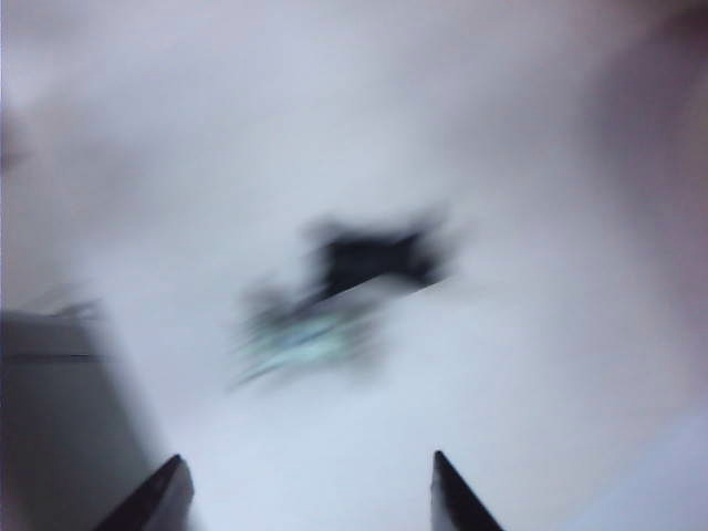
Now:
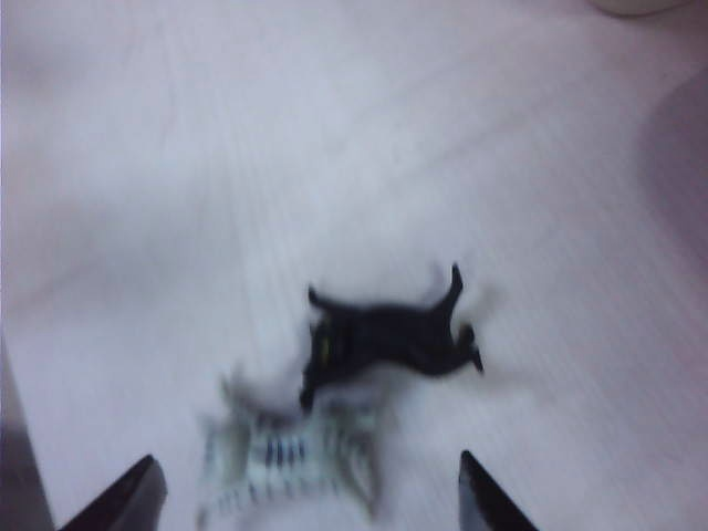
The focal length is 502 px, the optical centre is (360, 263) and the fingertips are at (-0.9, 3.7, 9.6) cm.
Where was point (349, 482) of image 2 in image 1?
[348, 359]
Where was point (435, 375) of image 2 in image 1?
[414, 286]
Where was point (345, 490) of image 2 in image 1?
[346, 364]
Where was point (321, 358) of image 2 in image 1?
[323, 273]
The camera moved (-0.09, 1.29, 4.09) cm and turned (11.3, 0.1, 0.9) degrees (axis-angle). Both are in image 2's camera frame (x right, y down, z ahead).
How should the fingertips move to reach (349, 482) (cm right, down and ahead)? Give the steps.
In image 1: (348, 359)
Lens distortion: small, but the shift is too small to rely on once the turn is undone
Depth: about 15.1 cm
Right of the camera = (x - centre x) * depth / focal length = (349 - 360) * 15.1 / 502 = -0.3 cm
Down from the camera = (y - centre y) * depth / focal length = (482 - 263) * 15.1 / 502 = 6.6 cm
From the fingertips = (right, down, depth) - fingertips = (-0.3, 6.6, 15.1) - (-0.9, 3.7, 9.6) = (0.6, 2.9, 5.5) cm
Is that point where the fingertips would close? no
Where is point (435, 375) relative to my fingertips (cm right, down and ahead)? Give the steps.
In image 1: (414, 286)
Lens distortion: small
Without the rotation = (414, 286) rotated by (-11.3, -0.1, -0.9) degrees = (416, 387)
Shift in x = 416 - 435 = -19 px
Pixels from centre = 416 - 360 = 56 px
Depth = (focal length * move right - pixels from centre * move ahead) / shift = (502 * (-0.09) - 56 * 4.09) / (-19) = (-45.18 - 229.04) / (-19) = -274.22 / (-19) = 14.4 cm
Right of the camera = (x - centre x) * depth / focal length = (435 - 360) * 14.4 / 502 = 2.2 cm
Down from the camera = (y - centre y) * depth / focal length = (375 - 263) * 14.4 / 502 = 3.2 cm
From the fingertips = (right, down, depth) - fingertips = (2.2, 3.2, 14.4) - (-0.9, 3.7, 9.6) = (3.1, -0.5, 4.8) cm
Is that point where the fingertips would close? no
